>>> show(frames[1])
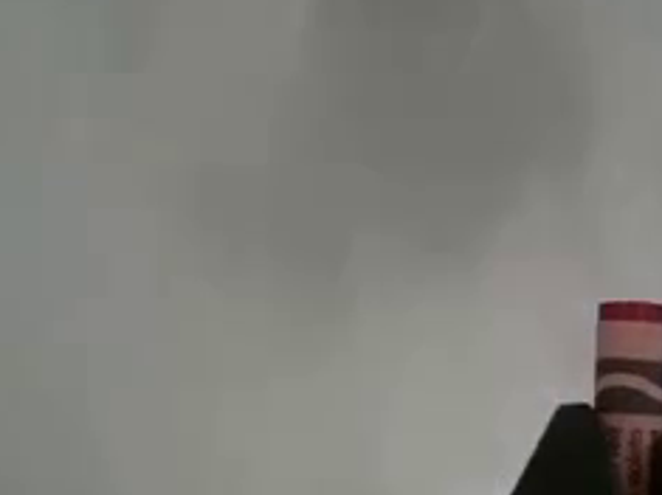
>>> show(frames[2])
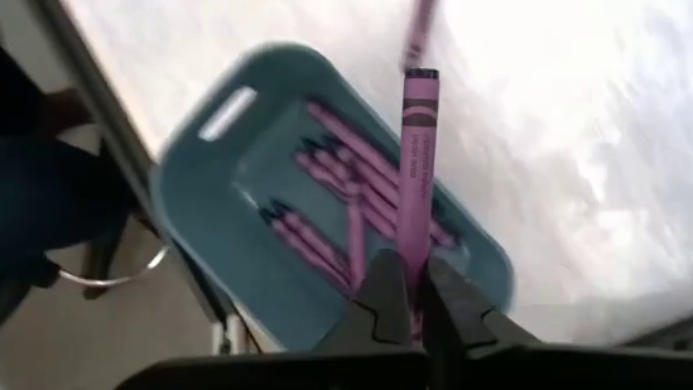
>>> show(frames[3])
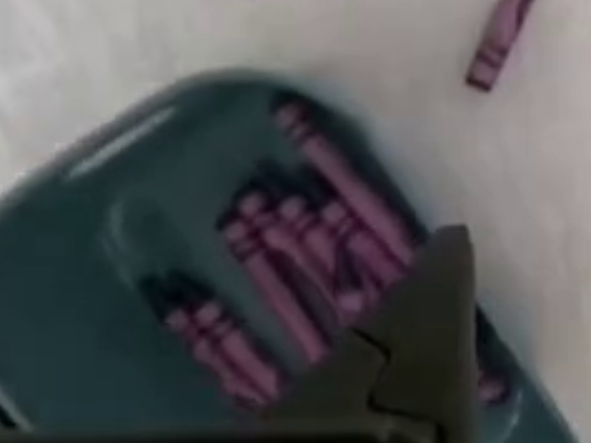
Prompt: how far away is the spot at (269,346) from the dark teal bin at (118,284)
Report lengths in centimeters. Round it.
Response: 5 cm

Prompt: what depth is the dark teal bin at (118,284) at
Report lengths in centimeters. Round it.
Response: 25 cm

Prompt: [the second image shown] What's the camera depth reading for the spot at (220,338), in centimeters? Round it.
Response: 25 cm

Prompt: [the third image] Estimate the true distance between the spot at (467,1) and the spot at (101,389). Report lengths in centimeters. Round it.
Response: 14 cm

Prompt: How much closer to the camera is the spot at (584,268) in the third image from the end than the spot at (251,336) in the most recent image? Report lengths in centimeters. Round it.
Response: 3 cm

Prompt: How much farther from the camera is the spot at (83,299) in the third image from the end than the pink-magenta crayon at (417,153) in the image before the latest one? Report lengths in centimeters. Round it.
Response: 12 cm

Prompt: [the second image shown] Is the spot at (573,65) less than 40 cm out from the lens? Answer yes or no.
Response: yes

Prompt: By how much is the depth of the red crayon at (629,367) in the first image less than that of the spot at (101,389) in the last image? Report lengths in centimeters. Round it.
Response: 13 cm

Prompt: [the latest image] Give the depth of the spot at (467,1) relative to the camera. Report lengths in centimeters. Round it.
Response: 22 cm

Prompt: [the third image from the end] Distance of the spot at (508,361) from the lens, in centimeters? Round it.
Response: 21 cm

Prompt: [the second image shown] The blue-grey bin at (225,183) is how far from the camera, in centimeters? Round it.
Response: 23 cm

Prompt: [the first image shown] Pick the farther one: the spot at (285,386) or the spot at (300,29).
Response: the spot at (300,29)

